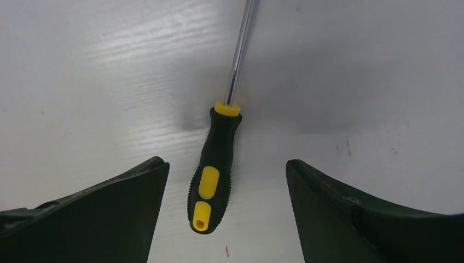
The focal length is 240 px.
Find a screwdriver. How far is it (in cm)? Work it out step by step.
Position in the image: (212, 181)
Edges: (210, 113), (241, 119)
Size in pixels = √((241 − 210)² + (119 − 113)²) = 32 px
True size ≈ 2.2 cm
Depth = focal length × true size / size in pixels = 240 × 2.2 / 32 = 16.5 cm
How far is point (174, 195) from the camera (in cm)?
20.0
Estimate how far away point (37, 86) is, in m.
0.162
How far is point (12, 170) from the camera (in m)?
0.192
